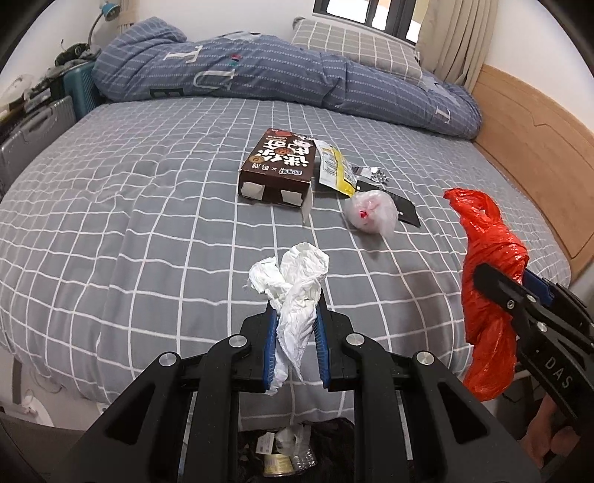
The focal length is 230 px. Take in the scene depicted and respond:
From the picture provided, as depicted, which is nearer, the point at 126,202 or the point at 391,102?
the point at 126,202

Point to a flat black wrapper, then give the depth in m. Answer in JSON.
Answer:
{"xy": [403, 208], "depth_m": 0.345}

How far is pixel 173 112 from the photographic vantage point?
1.795ft

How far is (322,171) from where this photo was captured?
31.7 centimetres

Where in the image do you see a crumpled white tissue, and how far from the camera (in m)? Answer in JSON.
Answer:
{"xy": [293, 283], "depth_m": 0.112}

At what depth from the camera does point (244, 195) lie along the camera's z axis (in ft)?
0.985

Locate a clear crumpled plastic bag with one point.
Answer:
[369, 215]

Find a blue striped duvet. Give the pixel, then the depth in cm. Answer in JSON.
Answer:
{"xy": [259, 75], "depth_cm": 61.3}

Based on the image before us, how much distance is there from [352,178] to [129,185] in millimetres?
358

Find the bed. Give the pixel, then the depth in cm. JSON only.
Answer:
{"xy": [130, 208], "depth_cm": 24.7}

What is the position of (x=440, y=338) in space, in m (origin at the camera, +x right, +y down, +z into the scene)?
(0.164, 0.106, 0.202)

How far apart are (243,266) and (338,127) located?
1.908 ft

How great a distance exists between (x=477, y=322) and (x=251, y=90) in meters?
0.851

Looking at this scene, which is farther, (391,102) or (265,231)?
(391,102)

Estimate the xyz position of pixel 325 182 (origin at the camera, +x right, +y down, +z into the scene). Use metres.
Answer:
(0.043, -0.087, 0.314)

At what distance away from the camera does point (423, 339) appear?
19.8 centimetres

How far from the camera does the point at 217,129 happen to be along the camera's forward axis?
463 millimetres

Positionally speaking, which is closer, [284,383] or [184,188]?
[284,383]

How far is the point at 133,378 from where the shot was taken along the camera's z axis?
0.453 ft

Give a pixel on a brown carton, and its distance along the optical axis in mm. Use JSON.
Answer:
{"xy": [281, 169], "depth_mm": 283}

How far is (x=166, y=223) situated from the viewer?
0.791 feet

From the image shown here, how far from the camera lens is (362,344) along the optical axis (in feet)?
0.235

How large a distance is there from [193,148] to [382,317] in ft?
1.364
